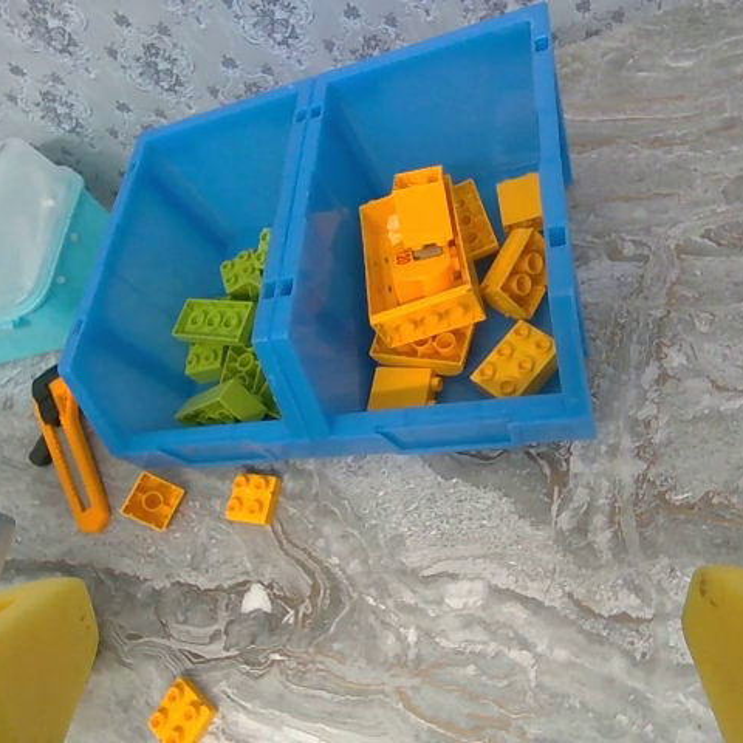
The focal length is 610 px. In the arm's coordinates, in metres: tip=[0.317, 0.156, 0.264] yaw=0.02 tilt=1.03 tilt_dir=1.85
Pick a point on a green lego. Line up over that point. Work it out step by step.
Green lego: pixel (223, 321)
Going straight down, the gripper lands at: (590, 683)
Error right in the image ≈ -0.207 m
Error up in the image ≈ 0.239 m
Image right, in the arm's axes = (cos(yaw), sin(yaw)) = (cos(0.02), sin(0.02)) = (1.000, 0.020)
Image up, in the arm's axes = (-sin(yaw), cos(yaw)) = (-0.020, 1.000)
Move = error right · image right + error up · image up = -0.207 · (1.000, 0.020) + 0.239 · (-0.020, 1.000) = (-0.212, 0.235) m
Target = tip + move = (0.317, 0.156) + (-0.212, 0.235) = (0.105, 0.391) m
Length of the move = √((-0.212)² + 0.235²) = 0.316 m
Lined up to begin with (within 0.02 m)? 0.316 ≥ 0.02, so no
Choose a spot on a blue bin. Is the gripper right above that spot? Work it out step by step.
Blue bin: pixel (465, 101)
Going straight down, the gripper lands at: (590, 683)
Error right in the image ≈ -0.008 m
Error up in the image ≈ 0.338 m
Image right, in the arm's axes = (cos(yaw), sin(yaw)) = (cos(0.02), sin(0.02)) = (1.000, 0.020)
Image up, in the arm's axes = (-sin(yaw), cos(yaw)) = (-0.020, 1.000)
Move = error right · image right + error up · image up = -0.008 · (1.000, 0.020) + 0.338 · (-0.020, 1.000) = (-0.015, 0.338) m
Target = tip + move = (0.317, 0.156) + (-0.015, 0.338) = (0.302, 0.494) m
Length of the move = √((-0.015)² + 0.338²) = 0.338 m
Lined up (within 0.02 m)? 0.338 ≥ 0.02, so no
